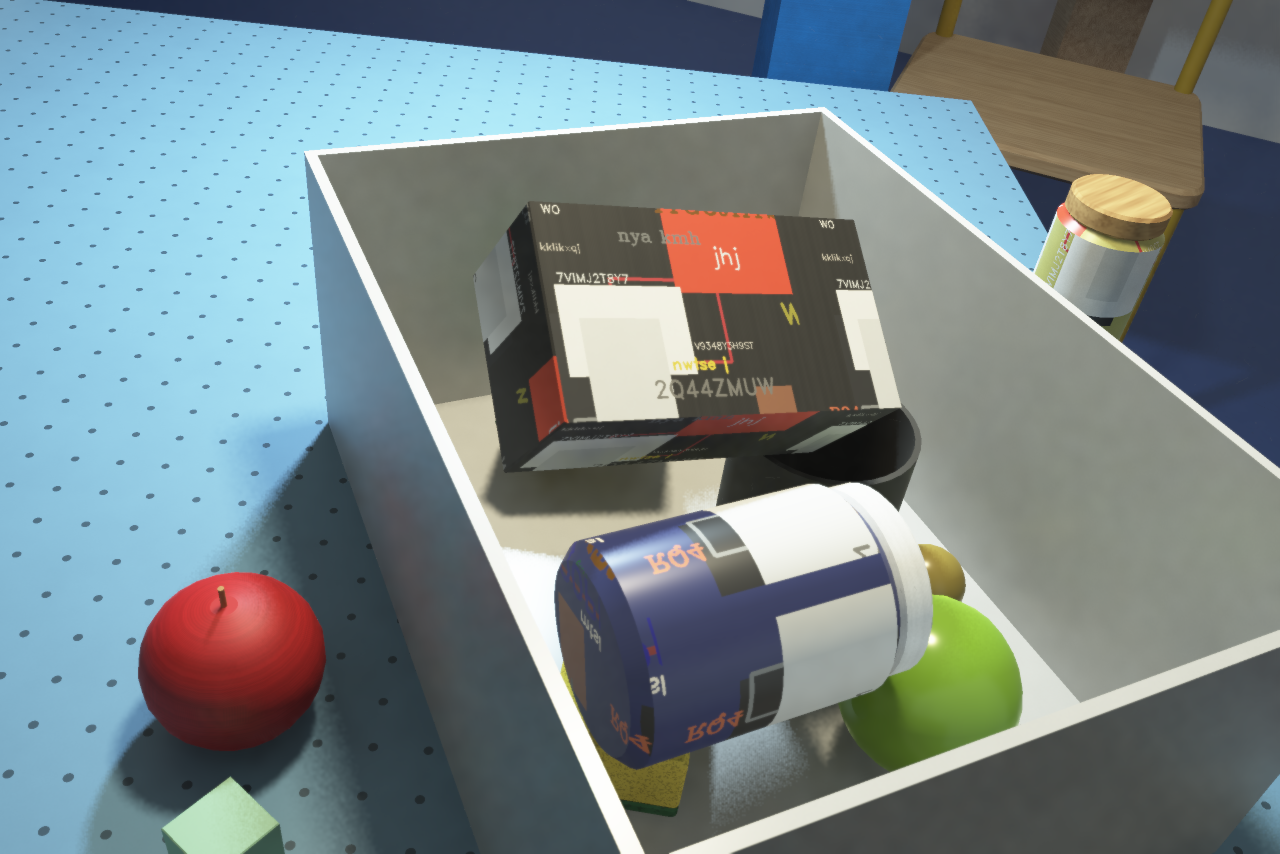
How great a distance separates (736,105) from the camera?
1.069 metres

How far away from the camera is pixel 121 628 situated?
0.513 m

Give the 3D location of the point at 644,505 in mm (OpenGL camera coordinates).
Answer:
(2, -44, -612)

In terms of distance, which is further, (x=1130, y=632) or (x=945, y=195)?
(x=945, y=195)

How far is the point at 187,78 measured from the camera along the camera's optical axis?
3.218 feet

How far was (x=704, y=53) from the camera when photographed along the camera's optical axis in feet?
9.512

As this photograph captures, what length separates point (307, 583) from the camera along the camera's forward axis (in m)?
0.546

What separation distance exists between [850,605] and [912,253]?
0.267m

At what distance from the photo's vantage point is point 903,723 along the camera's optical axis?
43.9 cm

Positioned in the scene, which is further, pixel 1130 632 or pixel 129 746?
pixel 1130 632

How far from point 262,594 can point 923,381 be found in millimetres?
357

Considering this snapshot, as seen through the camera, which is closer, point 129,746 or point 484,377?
point 129,746

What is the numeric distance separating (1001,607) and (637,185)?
0.303m

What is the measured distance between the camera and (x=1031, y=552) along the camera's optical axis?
549 mm

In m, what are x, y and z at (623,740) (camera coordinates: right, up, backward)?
(-0.006, -0.107, -0.376)

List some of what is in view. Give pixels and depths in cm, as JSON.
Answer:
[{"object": "jar", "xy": [738, 617], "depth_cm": 37.1}]

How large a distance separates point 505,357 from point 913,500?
0.971 feet

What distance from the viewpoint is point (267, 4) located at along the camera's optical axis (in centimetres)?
283.0
